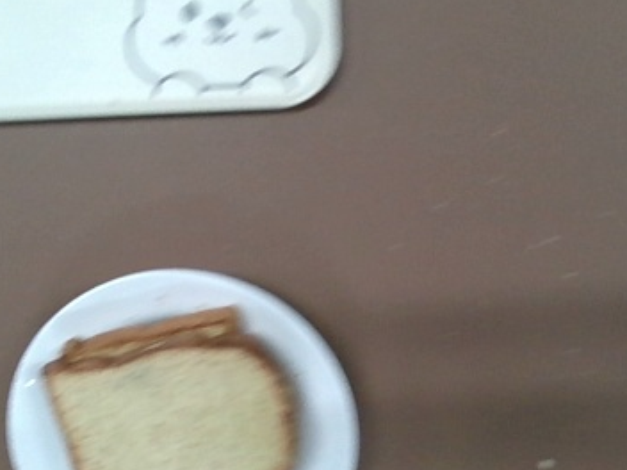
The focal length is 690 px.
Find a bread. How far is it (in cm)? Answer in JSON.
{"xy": [173, 406], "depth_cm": 41.2}
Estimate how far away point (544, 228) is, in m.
0.44
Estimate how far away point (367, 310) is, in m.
0.46
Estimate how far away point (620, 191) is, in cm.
43.2
